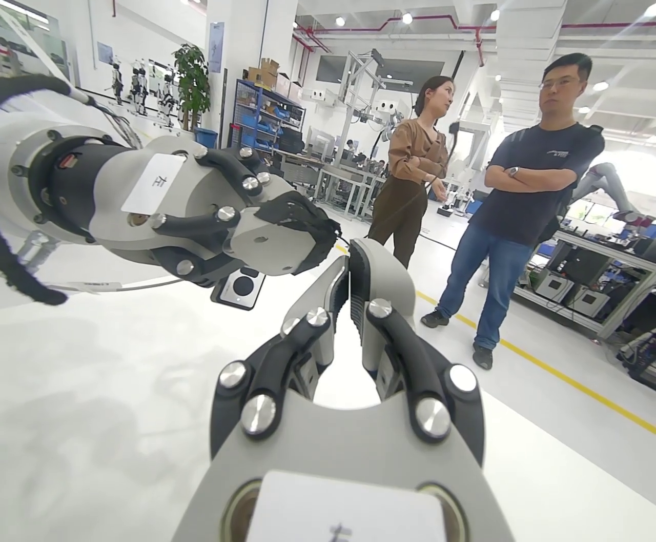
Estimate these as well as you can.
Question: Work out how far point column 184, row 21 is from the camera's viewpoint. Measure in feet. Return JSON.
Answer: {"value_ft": 14.7}

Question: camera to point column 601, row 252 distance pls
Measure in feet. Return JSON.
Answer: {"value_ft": 7.5}

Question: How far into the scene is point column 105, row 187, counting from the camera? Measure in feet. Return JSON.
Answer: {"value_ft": 0.4}

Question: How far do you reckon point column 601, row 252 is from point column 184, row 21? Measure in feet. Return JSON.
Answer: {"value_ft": 25.0}

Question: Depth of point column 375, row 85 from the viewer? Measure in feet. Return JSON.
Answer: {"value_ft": 13.8}

